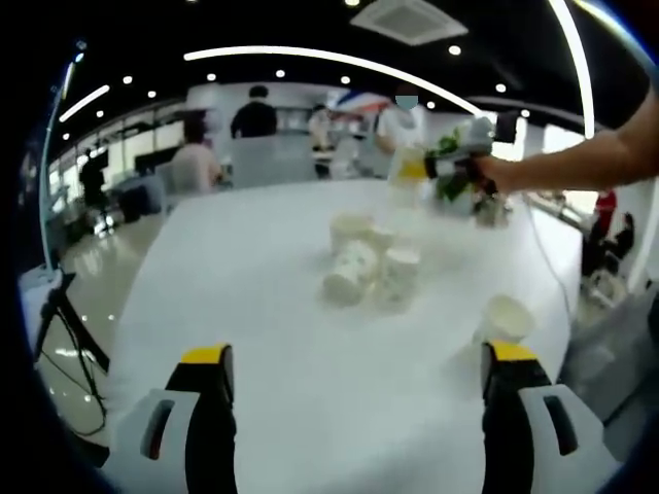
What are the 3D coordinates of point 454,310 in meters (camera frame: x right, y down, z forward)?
(0.167, 0.093, 0.322)

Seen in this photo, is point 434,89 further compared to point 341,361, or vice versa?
point 434,89

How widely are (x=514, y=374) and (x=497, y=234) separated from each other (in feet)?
2.531

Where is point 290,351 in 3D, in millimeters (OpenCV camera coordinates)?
(-73, 118, 239)

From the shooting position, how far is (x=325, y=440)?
0.147 metres

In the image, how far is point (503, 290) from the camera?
370 millimetres

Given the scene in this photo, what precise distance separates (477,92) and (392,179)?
16.976 ft

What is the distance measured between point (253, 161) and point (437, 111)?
5.835 metres

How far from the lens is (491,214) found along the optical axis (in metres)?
0.716

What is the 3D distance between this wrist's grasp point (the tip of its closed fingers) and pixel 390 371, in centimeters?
14.1

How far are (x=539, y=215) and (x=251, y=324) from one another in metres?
1.797

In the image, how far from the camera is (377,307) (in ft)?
1.057

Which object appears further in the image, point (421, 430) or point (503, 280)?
point (503, 280)

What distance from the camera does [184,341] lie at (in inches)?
8.48

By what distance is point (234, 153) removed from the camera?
2.891ft

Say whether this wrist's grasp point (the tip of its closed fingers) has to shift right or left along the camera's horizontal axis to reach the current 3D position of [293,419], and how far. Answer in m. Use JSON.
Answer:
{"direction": "left", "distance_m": 0.054}

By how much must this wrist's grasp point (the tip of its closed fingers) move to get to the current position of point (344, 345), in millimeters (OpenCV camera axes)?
(-7, 64, 132)

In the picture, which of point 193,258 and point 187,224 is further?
point 187,224

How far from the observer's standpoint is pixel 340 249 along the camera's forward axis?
1.223ft

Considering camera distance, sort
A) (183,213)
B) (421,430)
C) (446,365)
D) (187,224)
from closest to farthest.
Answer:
(421,430)
(446,365)
(187,224)
(183,213)

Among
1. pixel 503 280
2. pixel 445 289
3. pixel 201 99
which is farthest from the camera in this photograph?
pixel 201 99

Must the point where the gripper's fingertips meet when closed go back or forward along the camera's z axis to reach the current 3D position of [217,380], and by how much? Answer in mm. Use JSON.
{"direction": "back", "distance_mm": 58}

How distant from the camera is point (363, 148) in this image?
2.621 m

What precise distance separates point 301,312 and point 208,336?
0.140 meters

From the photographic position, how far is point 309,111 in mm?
4152

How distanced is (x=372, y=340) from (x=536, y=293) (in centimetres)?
40.6

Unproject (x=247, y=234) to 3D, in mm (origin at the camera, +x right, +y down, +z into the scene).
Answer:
(-262, -48, 508)
